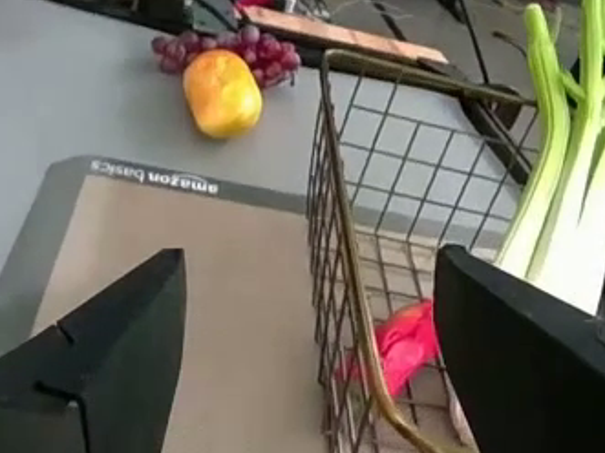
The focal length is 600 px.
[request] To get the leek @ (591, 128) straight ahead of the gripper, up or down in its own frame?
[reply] The gripper should go down.
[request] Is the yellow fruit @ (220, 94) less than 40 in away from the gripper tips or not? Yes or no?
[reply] yes
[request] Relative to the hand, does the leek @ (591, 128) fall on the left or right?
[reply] Right.
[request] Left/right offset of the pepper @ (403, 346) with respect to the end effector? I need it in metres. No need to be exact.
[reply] Something like 0.06 m to the right.
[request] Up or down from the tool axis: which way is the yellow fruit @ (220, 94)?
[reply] You'd move down.
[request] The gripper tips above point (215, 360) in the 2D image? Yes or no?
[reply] Yes.
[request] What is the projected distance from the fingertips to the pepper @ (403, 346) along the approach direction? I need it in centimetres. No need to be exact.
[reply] Looks like 16 cm.
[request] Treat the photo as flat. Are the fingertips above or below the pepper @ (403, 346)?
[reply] The fingertips appear above the pepper @ (403, 346) in the photo.
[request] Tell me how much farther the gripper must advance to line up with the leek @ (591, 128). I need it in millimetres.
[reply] The leek @ (591, 128): 261 mm.
